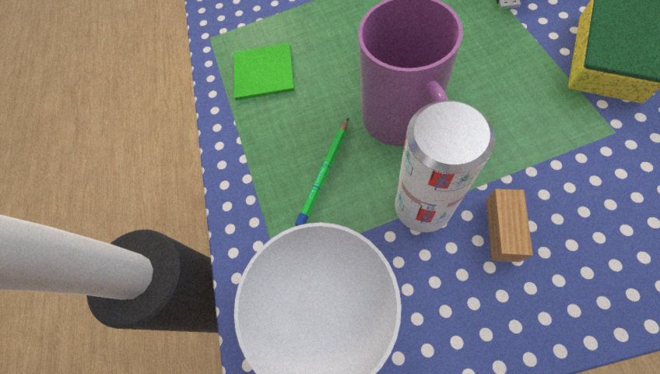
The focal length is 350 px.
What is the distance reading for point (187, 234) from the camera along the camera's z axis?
3.845 ft

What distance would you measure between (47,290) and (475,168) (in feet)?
0.917

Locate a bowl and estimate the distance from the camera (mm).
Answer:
(317,304), 308 mm

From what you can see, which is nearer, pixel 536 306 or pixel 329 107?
pixel 536 306

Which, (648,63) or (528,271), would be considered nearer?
(528,271)

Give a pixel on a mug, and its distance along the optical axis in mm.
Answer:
(405, 47), 344 mm

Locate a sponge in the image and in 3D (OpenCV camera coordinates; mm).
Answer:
(618,50), at (279, -132, 339)

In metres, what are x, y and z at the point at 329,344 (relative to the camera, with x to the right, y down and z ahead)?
(0.000, 0.132, 0.294)

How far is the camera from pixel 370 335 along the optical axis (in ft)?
0.926

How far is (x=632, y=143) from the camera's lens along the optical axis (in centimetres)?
33.9

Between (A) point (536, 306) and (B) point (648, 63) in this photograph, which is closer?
(A) point (536, 306)

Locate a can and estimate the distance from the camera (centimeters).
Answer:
[440, 162], 20.7 centimeters

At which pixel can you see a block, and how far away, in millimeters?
[508, 226], 293 millimeters

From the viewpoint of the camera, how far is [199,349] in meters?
1.023

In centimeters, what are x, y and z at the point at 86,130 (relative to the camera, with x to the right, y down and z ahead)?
(-97.3, -22.6, 140.0)

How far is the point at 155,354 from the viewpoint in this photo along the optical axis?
3.386 ft

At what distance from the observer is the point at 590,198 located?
0.322 meters

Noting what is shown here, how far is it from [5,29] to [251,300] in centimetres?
225.4

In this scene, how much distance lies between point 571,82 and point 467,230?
0.197m

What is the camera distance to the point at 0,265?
18.1 centimetres

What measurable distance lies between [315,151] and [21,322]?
1.306 metres

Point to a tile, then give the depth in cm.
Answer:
[263, 72], 41.9 cm

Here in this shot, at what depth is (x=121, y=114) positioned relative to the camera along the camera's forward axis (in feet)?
4.638
